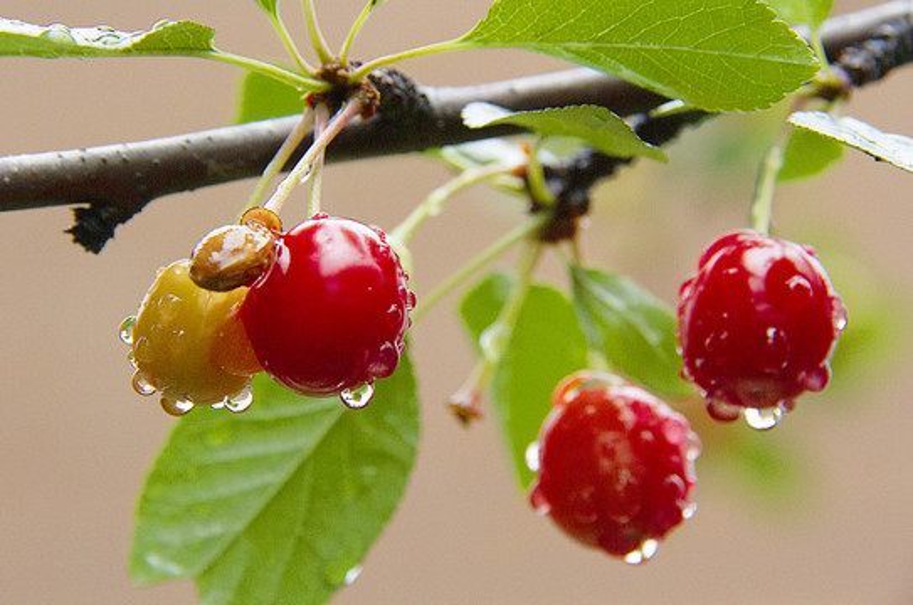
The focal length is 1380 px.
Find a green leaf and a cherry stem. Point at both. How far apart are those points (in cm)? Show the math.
Green leaf: at (527, 358), depth ≈ 17.5 cm
Cherry stem: at (496, 338), depth ≈ 16.3 cm
Difference in the image plane ≈ 0.5 cm
Depth difference = 17.5 - 16.3 = 1.2 cm
Total distance = sqrt(difference in the image plane^2 + depth difference^2) = sqrt(0.5^2 + 1.2^2) = 1.3 cm
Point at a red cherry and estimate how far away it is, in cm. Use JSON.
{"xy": [757, 326], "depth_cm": 12.3}
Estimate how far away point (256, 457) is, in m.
0.150
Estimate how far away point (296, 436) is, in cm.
15.0
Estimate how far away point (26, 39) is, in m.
0.111
